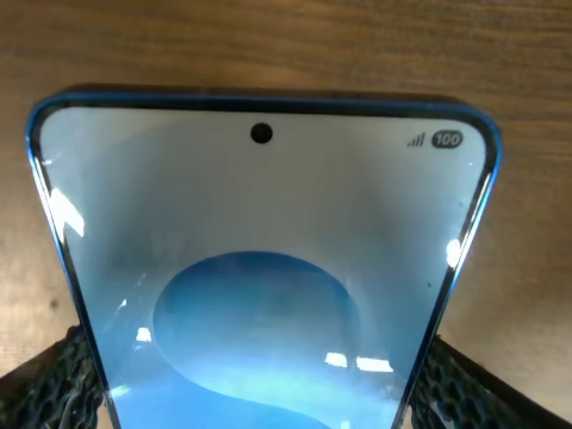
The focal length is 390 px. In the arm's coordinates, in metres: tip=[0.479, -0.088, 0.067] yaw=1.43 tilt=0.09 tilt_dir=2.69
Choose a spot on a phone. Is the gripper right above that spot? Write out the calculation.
Phone: at (262, 216)
Going straight down, the gripper lands at: (261, 352)
Offset right in the picture ≈ -0.001 m
Offset up in the picture ≈ 0.040 m
Picture right, in the arm's axes = (cos(yaw), sin(yaw)) = (cos(1.43), sin(1.43)) = (0.140, 0.990)
Picture up, in the arm's axes = (-sin(yaw), cos(yaw)) = (-0.990, 0.140)
Move = offset right × picture right + offset up × picture up = -0.001 × (0.140, 0.990) + 0.040 × (-0.990, 0.140) = (-0.040, 0.005) m
Goal = tip + move = (0.479, -0.088) + (-0.040, 0.005) = (0.439, -0.083) m
Distance to move = √((-0.040)² + 0.005²) = 0.040 m
Lined up (within 0.02 m)? 0.040 ≥ 0.02, so no
